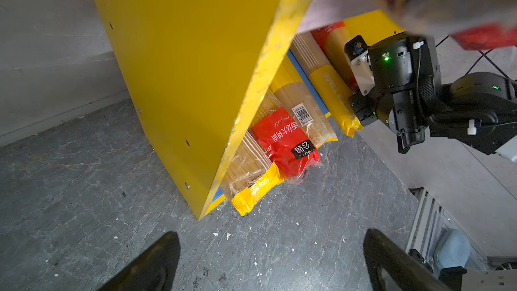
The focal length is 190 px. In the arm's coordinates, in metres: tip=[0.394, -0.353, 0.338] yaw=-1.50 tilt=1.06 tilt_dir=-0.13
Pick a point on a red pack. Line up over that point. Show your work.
Red pack: pixel (281, 138)
Going straight down, the gripper lands at: (212, 257)
Gap right in the picture ≈ 0.065 m
Gap up in the picture ≈ 0.145 m
Picture right, in the arm's axes = (cos(yaw), sin(yaw)) = (cos(-1.50), sin(-1.50)) = (0.071, -0.997)
Picture up, in the arm's axes = (-sin(yaw), cos(yaw)) = (0.997, 0.071)
Move = gap right · picture right + gap up · picture up = 0.065 · (0.071, -0.997) + 0.145 · (0.997, 0.071) = (0.149, -0.055) m
Goal = tip + move = (0.394, -0.353) + (0.149, -0.055) = (0.543, -0.408) m
Length of the move = √(0.149² + (-0.055)²) = 0.159 m
Lined up already (within 0.02 m)? 0.159 ≥ 0.02, so no
